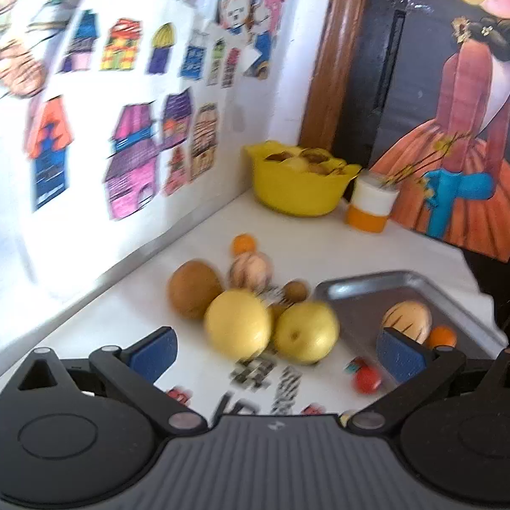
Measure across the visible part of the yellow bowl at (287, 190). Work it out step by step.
Actual size ≈ 16.6 cm
Opposite edges: (252, 168), (342, 195)
Size in pixels = √((342 − 252)² + (195 − 168)²) = 94 px
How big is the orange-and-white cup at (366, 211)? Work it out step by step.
Actual size ≈ 10.1 cm
Opposite edges: (359, 229), (380, 178)
Size in pixels = √((380 − 359)² + (229 − 178)²) = 55 px
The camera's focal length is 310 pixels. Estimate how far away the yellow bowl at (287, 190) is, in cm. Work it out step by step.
Distance from the camera = focal length × actual size / size in pixels = 310 × 16.6 / 94 = 54.7 cm
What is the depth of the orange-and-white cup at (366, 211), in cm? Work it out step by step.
Distance from the camera = focal length × actual size / size in pixels = 310 × 10.1 / 55 = 56.9 cm
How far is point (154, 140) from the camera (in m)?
0.283
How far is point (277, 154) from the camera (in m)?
0.577
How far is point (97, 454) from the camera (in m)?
0.042
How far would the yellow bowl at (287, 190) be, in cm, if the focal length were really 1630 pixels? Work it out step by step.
Distance from the camera = focal length × actual size / size in pixels = 1630 × 16.6 / 94 = 287.9 cm
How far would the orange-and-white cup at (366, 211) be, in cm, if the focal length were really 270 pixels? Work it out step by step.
Distance from the camera = focal length × actual size / size in pixels = 270 × 10.1 / 55 = 49.6 cm
